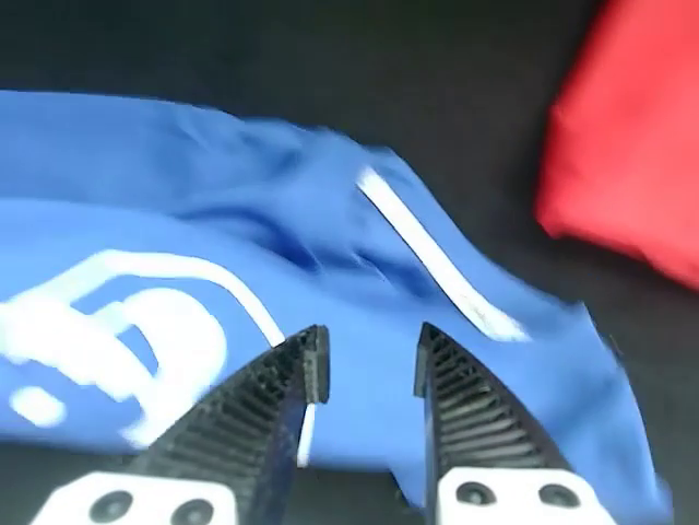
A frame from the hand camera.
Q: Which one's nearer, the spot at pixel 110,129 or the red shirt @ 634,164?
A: The red shirt @ 634,164
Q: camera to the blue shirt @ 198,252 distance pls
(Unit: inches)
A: 8.9 in
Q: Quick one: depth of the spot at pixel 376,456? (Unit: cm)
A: 23.8 cm
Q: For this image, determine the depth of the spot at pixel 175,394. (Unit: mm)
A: 235 mm
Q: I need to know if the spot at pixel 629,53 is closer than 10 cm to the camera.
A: No
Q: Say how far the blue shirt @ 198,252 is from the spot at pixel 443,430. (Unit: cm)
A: 16.3 cm
